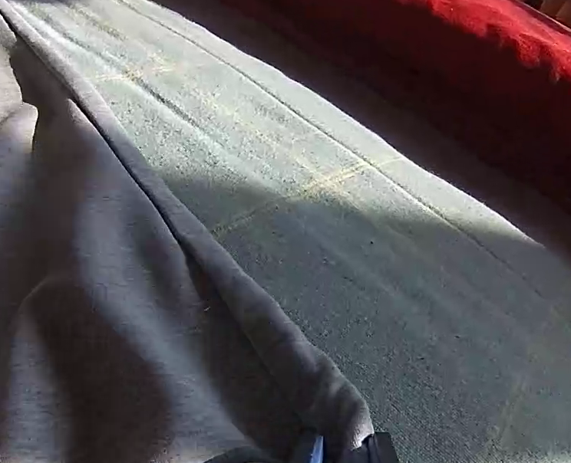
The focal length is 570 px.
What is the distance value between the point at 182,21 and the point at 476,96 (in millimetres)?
280

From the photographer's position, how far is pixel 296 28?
56.9 centimetres

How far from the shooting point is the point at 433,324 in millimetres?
263

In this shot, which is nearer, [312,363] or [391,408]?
[312,363]

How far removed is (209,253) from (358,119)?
27.5cm

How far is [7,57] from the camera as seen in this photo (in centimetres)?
33.3

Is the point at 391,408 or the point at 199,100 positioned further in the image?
the point at 199,100

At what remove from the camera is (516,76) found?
47.8cm

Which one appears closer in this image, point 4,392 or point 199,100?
point 4,392

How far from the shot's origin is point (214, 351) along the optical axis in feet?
0.556

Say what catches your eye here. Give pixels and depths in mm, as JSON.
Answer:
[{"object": "red duvet", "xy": [521, 54], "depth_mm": 482}, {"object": "bed", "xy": [406, 260], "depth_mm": 302}]

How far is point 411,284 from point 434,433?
9.4cm

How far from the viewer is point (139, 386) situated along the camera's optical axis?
0.149 m

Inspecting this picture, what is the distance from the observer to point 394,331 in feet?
0.812

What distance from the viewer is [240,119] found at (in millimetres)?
372

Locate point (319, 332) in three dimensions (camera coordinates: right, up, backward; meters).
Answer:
(0.014, -0.041, -0.230)

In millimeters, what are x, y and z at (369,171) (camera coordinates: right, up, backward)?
(55, 40, -374)

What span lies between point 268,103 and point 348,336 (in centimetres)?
22.6
